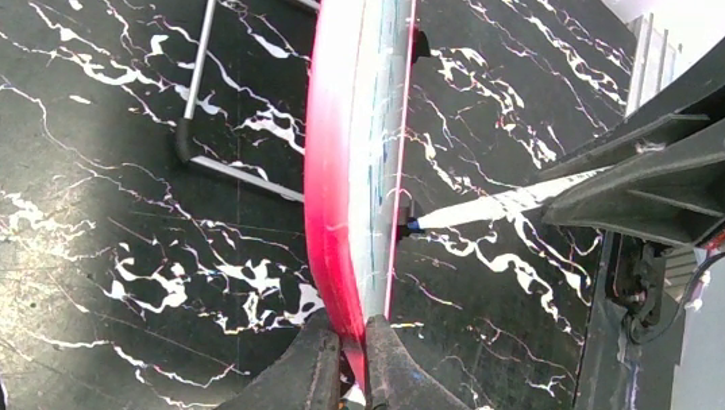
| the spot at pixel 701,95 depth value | 25 centimetres |
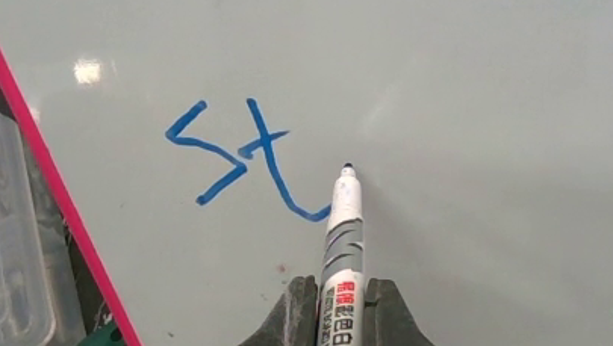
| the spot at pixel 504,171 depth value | 20 centimetres |
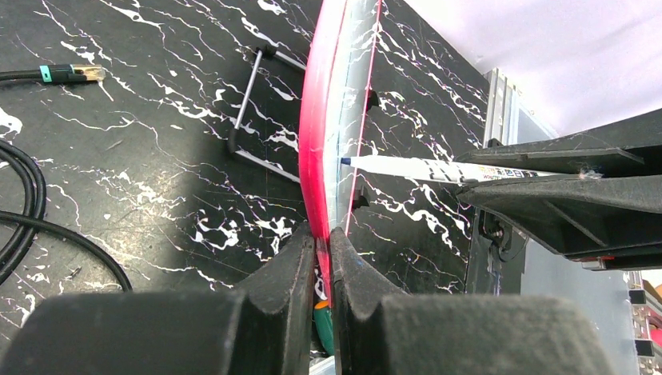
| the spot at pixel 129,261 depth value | 27 centimetres |
